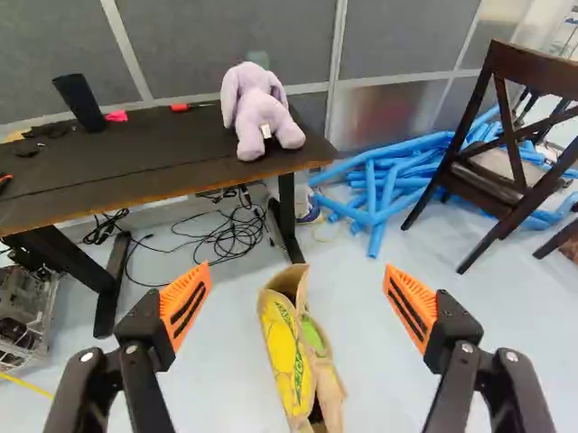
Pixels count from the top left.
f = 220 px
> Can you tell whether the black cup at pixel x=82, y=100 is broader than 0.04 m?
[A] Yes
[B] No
A
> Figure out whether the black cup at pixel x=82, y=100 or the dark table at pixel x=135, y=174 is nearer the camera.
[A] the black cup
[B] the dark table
B
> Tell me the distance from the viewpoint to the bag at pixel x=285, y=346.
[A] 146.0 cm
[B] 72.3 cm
B
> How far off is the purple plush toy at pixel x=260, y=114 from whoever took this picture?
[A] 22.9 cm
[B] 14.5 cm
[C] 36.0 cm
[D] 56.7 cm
D
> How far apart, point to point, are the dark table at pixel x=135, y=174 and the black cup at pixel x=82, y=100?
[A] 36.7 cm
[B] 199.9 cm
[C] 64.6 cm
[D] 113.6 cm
A
